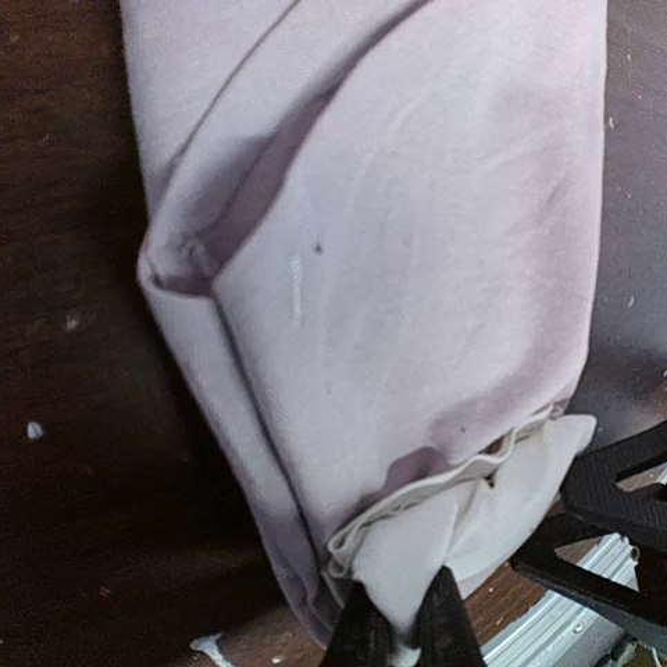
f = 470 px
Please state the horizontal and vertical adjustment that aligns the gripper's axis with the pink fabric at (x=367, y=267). Left by 0.006 metres / up by 0.067 metres.
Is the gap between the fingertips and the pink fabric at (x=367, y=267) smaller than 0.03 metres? No.
